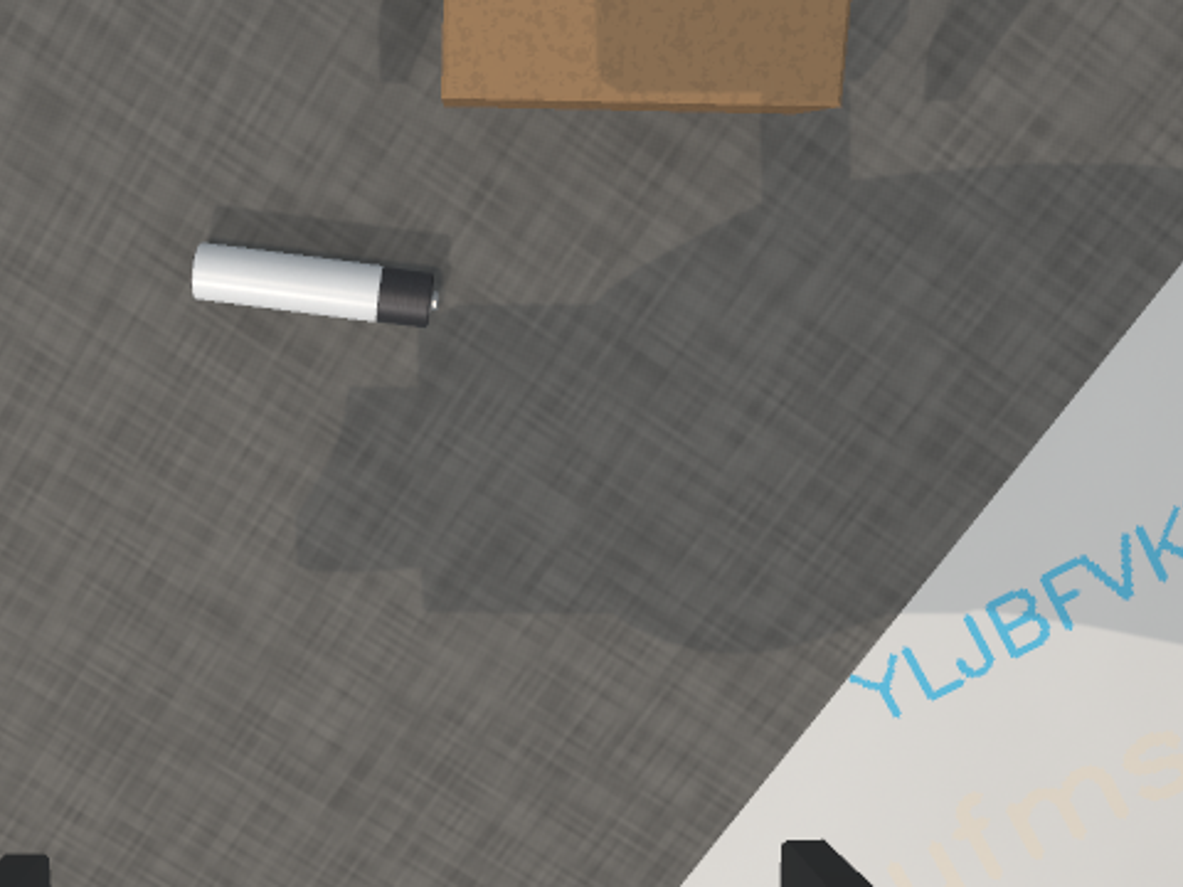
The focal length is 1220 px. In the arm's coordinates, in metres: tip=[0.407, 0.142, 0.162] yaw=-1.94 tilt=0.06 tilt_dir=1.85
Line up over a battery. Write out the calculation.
Battery: pixel (314, 284)
Going straight down, the gripper lands at: (436, 581)
Gap right in the image ≈ -0.022 m
Gap up in the image ≈ 0.061 m
Image right, in the arm's axes = (cos(yaw), sin(yaw)) = (cos(-1.94), sin(-1.94)) = (-0.361, -0.933)
Image up, in the arm's axes = (-sin(yaw), cos(yaw)) = (0.933, -0.361)
Move = gap right × image right + gap up × image up = -0.022 × (-0.361, -0.933) + 0.061 × (0.933, -0.361) = (0.065, -0.001) m
New position = tip + move = (0.407, 0.142) + (0.065, -0.001) = (0.472, 0.141) m
Distance to move = √(0.065² + (-0.001)²) = 0.065 m
Already lined up (within 0.02 m)? 0.065 ≥ 0.02, so no
